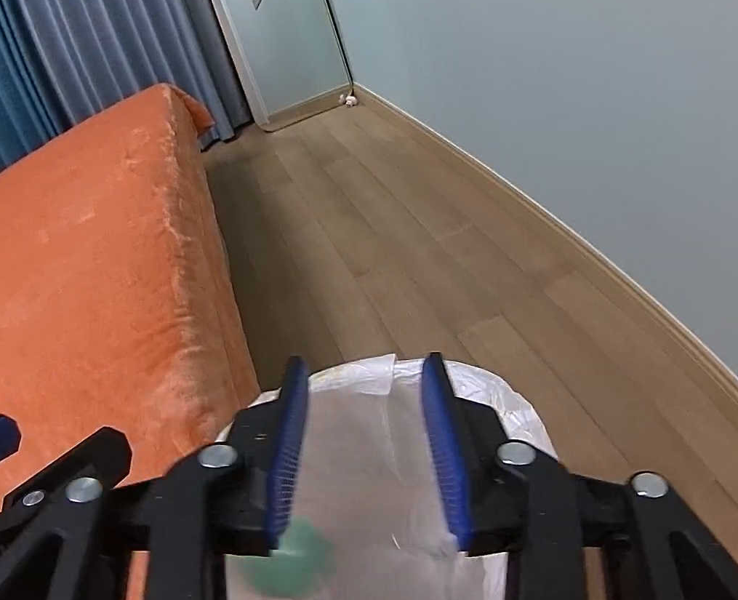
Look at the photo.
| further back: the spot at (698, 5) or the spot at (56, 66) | The spot at (56, 66) |
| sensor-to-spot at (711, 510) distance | 56.7 cm |
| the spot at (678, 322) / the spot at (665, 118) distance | 41.7 cm |
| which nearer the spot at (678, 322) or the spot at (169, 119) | The spot at (678, 322) |
